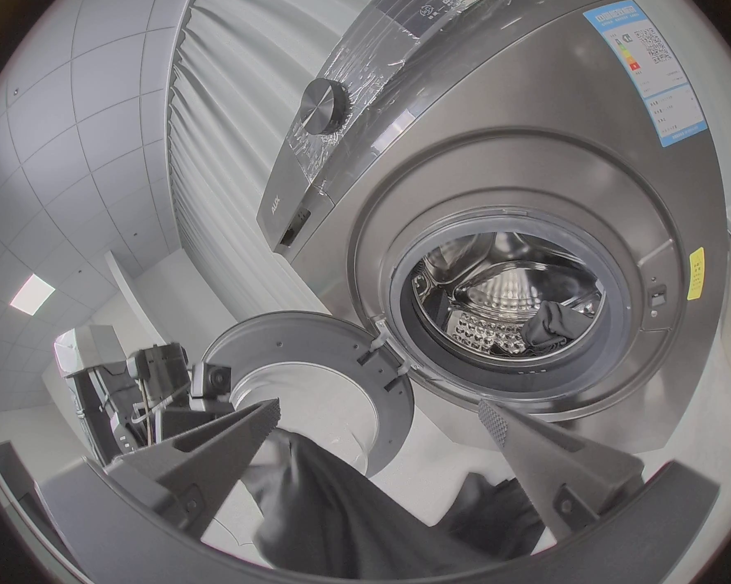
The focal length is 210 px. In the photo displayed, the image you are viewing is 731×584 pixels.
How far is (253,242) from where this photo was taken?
150.8 centimetres

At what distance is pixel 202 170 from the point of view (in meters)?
1.400

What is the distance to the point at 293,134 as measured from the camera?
0.748 ft

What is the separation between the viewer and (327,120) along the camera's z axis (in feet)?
0.563

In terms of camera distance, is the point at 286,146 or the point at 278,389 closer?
the point at 286,146

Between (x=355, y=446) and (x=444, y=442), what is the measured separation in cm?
39.5

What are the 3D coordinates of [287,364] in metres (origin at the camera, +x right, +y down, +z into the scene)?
(-0.136, 0.126, 0.349)

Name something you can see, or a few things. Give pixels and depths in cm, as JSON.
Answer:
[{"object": "drum", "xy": [512, 300], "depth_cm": 50.9}]

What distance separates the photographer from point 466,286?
0.572 m

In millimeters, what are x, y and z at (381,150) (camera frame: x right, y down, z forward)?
(15, -136, 183)

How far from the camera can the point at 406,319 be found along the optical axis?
1.145ft

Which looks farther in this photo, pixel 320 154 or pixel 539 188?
pixel 320 154

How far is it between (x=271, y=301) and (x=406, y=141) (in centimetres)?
203.6

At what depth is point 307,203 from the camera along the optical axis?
27.9 cm

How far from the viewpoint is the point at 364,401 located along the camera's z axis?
376mm

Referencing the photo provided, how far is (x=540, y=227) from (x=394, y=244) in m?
0.163

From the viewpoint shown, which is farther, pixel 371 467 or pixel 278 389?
pixel 371 467

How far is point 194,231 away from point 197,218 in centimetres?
51.2
